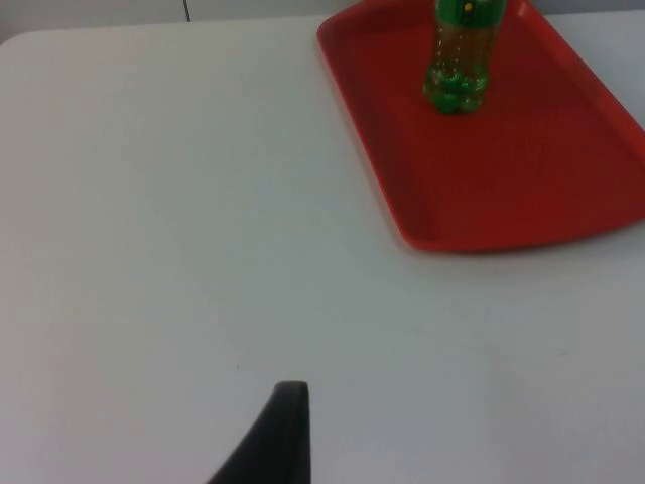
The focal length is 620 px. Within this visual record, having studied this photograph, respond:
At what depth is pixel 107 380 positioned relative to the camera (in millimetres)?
433

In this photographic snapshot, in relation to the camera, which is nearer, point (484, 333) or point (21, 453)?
point (21, 453)

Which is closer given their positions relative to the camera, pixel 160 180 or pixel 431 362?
pixel 431 362

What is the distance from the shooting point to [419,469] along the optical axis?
39.3 cm

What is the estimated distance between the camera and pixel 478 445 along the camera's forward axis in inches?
15.84

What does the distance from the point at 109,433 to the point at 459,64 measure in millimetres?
424

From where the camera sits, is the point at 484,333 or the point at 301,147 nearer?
the point at 484,333

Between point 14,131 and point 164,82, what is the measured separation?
154 millimetres

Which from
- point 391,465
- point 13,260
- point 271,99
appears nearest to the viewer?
point 391,465

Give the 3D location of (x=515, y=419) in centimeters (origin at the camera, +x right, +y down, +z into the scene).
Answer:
(12.5, 11.1, 41.3)

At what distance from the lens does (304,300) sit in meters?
0.47

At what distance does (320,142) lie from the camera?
591 mm

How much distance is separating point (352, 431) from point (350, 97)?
347 millimetres

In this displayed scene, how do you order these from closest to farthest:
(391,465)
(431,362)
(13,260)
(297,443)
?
(297,443), (391,465), (431,362), (13,260)

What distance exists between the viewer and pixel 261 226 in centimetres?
52.4

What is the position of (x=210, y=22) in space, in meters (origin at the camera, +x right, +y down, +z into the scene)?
(-0.136, -0.269, 0.727)

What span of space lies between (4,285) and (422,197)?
0.35m

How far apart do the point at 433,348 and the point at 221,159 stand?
26.8 cm

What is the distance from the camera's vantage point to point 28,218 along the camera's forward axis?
1.743 ft

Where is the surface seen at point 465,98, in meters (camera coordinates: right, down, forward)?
(0.133, -0.149, 0.596)

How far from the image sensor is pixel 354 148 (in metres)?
0.59

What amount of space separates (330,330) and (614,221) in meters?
0.26

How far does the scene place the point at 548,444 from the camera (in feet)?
1.32
